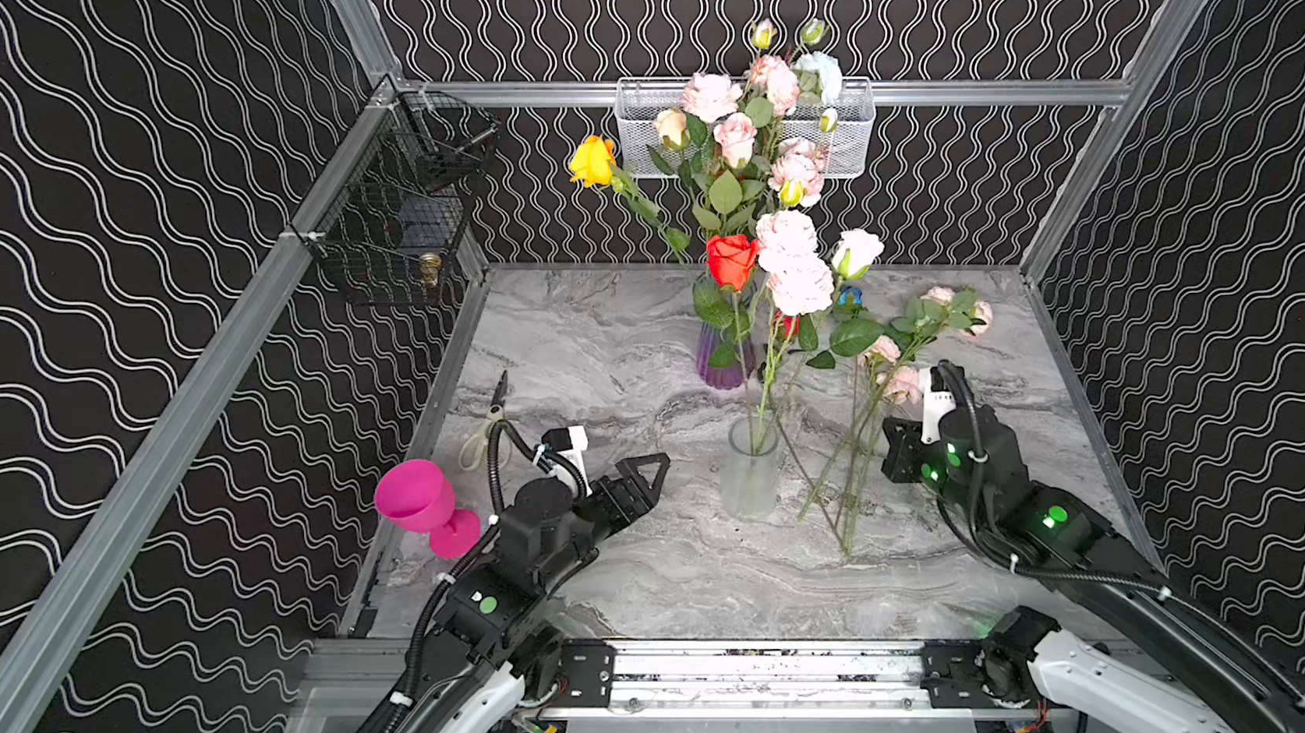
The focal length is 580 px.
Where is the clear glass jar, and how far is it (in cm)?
(751, 460), 81.5 cm
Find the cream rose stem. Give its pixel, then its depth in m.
(671, 125), 0.810 m
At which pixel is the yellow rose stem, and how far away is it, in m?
(592, 157), 0.777 m
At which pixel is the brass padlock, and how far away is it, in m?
(429, 261), 0.829 m
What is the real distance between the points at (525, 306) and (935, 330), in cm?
78.7
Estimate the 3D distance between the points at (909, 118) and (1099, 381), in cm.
57.8
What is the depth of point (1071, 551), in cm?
51.7
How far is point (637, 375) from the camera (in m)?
1.057
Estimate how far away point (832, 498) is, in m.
0.912
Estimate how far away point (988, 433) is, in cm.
56.0
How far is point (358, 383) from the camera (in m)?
0.862
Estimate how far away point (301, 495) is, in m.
0.754
